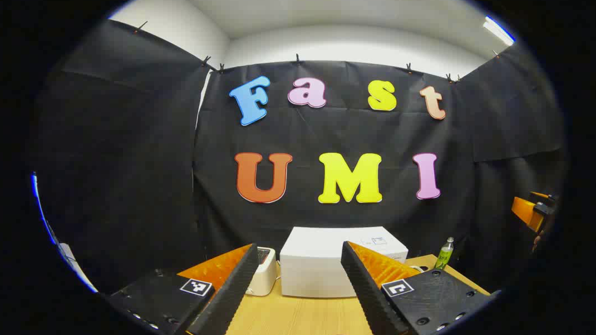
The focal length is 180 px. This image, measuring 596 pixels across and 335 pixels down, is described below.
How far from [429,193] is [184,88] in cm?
153.1

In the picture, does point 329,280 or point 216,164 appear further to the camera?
point 216,164

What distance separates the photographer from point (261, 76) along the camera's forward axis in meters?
0.971

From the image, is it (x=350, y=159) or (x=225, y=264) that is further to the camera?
(x=350, y=159)

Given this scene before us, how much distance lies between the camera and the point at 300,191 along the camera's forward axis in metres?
0.877

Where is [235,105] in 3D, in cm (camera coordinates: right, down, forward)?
(-37.2, -41.6, 95.5)

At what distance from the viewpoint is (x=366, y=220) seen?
81.4cm

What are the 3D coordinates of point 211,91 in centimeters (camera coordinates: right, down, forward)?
(-56.5, -55.9, 95.6)

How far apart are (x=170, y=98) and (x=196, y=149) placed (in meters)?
0.373

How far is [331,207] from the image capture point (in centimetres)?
85.4

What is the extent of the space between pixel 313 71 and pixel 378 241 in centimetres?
108.8

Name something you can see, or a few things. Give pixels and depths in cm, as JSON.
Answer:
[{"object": "microwave oven", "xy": [333, 263], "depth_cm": 43.0}, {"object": "toaster-like white appliance", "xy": [262, 276], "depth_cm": 44.5}]

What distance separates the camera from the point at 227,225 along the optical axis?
857mm

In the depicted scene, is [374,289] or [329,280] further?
[329,280]

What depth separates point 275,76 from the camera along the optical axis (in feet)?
3.181

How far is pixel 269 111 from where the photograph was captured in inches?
37.24

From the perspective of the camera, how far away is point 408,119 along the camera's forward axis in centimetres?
84.1

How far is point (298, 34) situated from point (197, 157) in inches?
59.19
